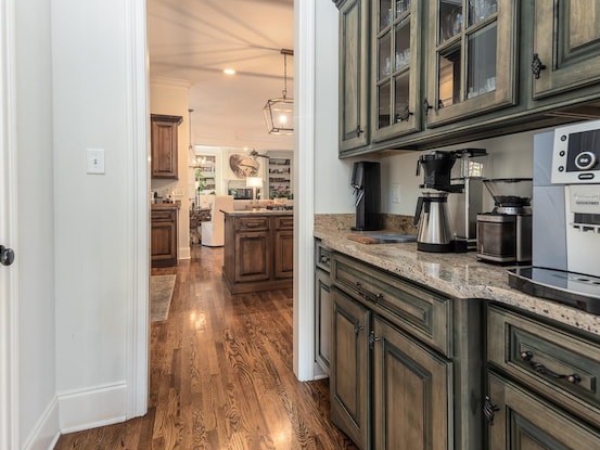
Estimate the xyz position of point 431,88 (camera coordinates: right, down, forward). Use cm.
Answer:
(52, -54, 142)

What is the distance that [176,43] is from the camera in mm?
4267

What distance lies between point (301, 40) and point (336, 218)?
1.06m

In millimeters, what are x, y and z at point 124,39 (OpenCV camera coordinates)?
(-834, -883, 1762)

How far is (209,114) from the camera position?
784 centimetres

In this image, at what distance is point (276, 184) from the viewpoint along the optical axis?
43.8ft

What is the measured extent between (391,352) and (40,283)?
1445 mm

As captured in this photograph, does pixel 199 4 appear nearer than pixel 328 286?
No

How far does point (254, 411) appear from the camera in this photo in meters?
1.85

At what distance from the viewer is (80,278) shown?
175cm

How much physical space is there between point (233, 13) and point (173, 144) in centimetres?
289

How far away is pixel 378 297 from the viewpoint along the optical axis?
1261mm

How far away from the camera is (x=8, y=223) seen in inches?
50.3

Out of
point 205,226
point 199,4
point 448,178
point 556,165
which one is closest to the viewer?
point 556,165

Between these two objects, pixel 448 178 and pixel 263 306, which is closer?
pixel 448 178

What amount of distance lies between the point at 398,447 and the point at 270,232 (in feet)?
10.3

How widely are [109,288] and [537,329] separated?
177 centimetres

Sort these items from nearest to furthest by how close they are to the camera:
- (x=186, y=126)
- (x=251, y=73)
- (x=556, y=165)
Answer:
1. (x=556, y=165)
2. (x=251, y=73)
3. (x=186, y=126)

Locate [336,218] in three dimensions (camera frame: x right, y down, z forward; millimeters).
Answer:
(228, -40, 2214)

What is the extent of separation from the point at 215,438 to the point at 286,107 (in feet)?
11.6

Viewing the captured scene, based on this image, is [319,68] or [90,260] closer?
[90,260]

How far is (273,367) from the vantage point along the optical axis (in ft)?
7.69

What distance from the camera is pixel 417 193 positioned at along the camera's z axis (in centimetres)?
201
